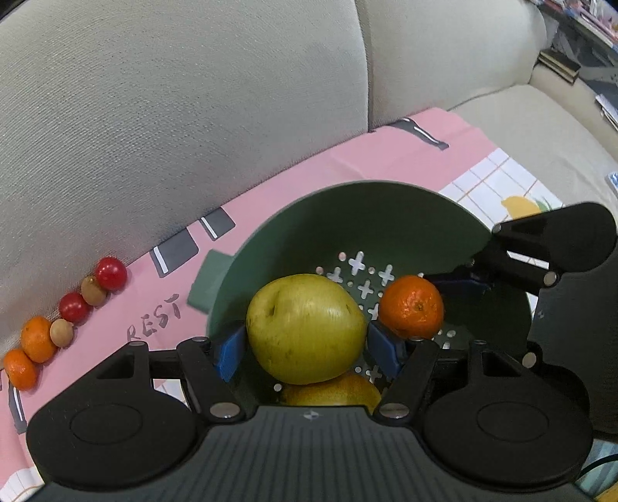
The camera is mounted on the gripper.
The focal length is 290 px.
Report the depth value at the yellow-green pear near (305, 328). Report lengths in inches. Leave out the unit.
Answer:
4.3
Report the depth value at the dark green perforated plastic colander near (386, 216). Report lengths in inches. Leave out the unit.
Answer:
6.7
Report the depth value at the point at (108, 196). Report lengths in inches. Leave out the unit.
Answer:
7.3
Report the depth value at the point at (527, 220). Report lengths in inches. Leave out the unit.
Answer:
4.8
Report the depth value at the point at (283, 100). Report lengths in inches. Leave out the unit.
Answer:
9.3
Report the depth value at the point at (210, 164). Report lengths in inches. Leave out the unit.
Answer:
9.0
